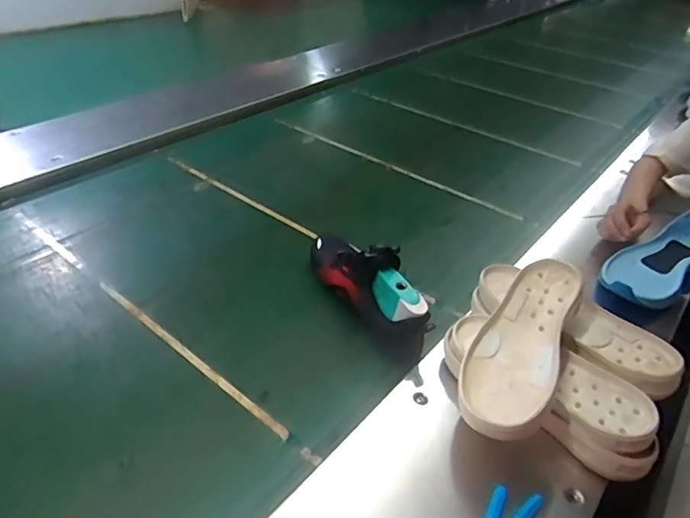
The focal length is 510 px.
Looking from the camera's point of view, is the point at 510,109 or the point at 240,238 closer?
the point at 240,238

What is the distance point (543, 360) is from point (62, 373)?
56.5cm

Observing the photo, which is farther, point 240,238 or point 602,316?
point 240,238

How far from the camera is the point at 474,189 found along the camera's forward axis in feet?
4.00

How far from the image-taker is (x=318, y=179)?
109.2cm

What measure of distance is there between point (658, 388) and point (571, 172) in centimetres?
66.4

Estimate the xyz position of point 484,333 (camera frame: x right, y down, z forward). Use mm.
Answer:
(153, 82, 566)

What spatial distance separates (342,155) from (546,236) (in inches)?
25.36

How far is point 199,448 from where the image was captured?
564 millimetres

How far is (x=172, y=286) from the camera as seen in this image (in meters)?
0.78

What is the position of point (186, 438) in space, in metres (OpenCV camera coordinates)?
(-0.176, 0.200, 0.573)

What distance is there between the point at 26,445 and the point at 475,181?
0.99 meters

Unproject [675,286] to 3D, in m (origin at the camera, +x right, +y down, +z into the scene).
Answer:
(0.483, 0.040, 0.753)

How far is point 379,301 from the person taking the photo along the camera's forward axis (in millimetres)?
668

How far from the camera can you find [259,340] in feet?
2.33

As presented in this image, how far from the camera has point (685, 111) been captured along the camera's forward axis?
136.2 centimetres

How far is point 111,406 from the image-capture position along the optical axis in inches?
23.46

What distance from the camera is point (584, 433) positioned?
0.52 metres

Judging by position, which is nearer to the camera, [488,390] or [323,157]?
[488,390]

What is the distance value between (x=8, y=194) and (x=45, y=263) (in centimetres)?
23.6

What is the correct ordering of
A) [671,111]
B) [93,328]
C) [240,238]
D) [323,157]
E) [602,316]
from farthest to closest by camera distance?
[671,111]
[323,157]
[240,238]
[93,328]
[602,316]

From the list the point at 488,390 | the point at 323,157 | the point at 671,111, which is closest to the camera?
the point at 488,390

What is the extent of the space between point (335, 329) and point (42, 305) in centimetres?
41.5
